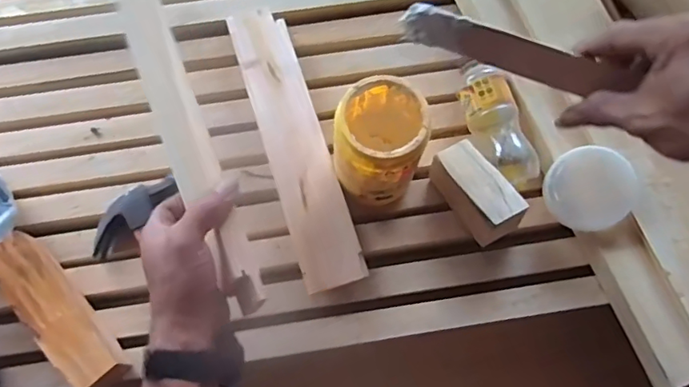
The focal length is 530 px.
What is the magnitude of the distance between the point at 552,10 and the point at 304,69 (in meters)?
0.30

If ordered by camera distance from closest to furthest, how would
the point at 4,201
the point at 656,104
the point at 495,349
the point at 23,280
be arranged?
1. the point at 656,104
2. the point at 23,280
3. the point at 4,201
4. the point at 495,349

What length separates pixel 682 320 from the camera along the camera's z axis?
0.55 m

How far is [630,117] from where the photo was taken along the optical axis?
0.37 meters

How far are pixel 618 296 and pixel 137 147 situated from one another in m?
0.59

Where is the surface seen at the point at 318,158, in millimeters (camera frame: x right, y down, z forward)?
(-30, -39, 613)

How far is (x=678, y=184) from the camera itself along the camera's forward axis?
58.8 centimetres

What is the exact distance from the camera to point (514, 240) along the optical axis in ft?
1.99

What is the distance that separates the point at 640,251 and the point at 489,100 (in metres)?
0.23

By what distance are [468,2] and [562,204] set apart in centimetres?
27.4

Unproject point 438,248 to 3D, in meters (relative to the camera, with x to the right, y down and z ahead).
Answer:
(0.108, 0.064, 0.611)

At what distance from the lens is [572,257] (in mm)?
607

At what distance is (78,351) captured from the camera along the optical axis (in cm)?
50.6

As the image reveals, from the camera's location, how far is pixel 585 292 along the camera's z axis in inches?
23.77

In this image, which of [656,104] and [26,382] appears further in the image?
[26,382]

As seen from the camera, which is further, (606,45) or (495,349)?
(495,349)

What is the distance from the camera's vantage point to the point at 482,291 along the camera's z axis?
1.964 feet

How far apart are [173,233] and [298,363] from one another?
34.6 cm

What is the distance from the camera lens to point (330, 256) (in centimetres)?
58.0

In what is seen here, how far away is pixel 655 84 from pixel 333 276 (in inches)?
13.53

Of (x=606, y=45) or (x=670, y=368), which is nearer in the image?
(x=606, y=45)

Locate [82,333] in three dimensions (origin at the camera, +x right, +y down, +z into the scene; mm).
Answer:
(-264, 142, 519)

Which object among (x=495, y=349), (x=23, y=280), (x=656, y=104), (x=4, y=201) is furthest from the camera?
(x=495, y=349)
